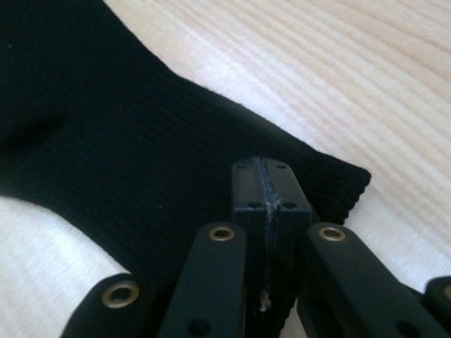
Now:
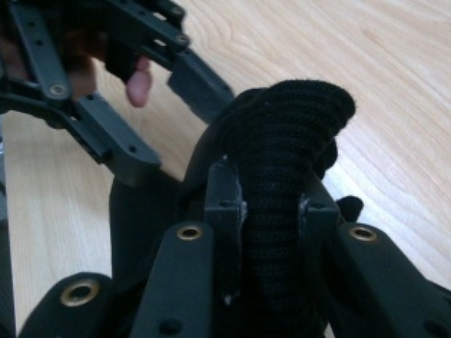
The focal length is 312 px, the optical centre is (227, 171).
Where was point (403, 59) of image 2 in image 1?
out of view
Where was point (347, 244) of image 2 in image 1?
on the gripper
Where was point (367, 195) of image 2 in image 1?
out of view
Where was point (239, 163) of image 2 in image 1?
moved
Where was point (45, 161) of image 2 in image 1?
out of view
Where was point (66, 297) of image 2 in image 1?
on the gripper
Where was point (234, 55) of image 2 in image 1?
out of view
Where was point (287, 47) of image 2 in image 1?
out of view
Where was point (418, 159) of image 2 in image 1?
out of view
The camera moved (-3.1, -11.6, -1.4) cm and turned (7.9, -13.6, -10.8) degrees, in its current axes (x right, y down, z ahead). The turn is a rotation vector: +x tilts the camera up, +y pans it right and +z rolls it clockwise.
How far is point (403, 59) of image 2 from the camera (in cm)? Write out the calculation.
Same point in image 1: out of view, so can't triangulate
Depth ≈ 26.7 cm
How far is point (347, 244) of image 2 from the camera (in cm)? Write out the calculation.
Same point in image 1: it moves with the camera, so can't triangulate
Depth ≈ 6.8 cm
